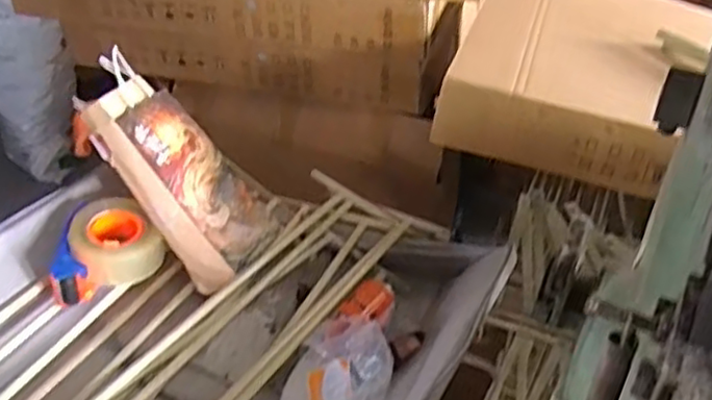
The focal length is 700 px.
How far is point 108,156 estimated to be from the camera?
97.2 cm

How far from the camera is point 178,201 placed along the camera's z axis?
3.146 feet

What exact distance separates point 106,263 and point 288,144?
1.938 feet

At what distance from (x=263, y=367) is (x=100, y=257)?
0.271m

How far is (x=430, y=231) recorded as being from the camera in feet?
3.809

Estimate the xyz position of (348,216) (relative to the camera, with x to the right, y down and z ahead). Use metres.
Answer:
(-0.013, 0.027, 1.190)

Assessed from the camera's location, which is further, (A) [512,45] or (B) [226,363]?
(A) [512,45]

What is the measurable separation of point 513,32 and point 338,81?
343mm

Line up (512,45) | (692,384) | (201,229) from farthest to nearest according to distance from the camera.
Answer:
(512,45) → (201,229) → (692,384)

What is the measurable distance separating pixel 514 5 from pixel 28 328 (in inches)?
39.69

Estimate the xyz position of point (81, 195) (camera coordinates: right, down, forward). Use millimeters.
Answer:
(-415, -7, 1059)

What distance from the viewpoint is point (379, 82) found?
1.337 metres

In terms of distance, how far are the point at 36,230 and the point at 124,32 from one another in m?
0.550

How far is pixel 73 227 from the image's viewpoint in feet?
3.167

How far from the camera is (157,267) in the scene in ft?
3.350

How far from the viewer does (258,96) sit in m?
1.444

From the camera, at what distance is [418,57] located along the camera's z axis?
1263 millimetres

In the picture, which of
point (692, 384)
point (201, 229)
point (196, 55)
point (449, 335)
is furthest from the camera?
point (196, 55)

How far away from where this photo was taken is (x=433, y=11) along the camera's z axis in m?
1.287

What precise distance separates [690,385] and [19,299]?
3.076ft

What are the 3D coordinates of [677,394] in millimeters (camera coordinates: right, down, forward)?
(81, 49, 177)

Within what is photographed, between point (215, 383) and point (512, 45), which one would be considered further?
point (512, 45)

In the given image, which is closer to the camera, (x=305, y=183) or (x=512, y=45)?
(x=512, y=45)
